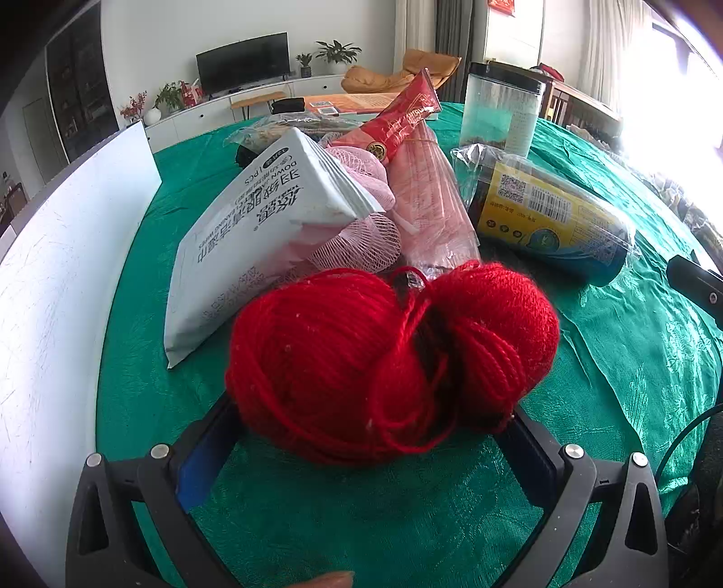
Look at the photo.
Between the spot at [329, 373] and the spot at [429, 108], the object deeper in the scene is the spot at [429, 108].
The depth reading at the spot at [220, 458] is 79 mm.
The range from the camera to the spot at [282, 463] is 95 mm.
